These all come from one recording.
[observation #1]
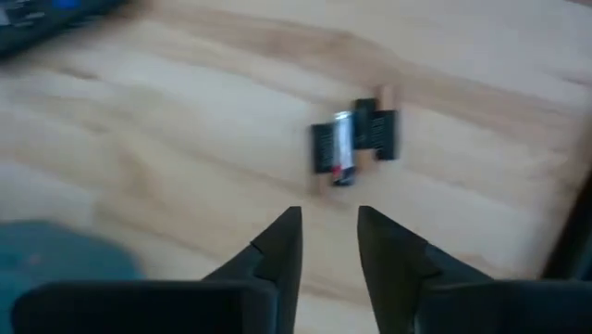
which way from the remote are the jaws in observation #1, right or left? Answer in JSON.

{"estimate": "right"}

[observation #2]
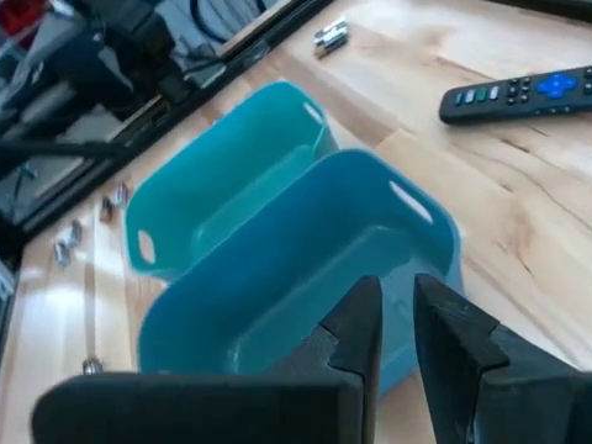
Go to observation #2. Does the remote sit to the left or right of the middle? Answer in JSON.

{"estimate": "right"}

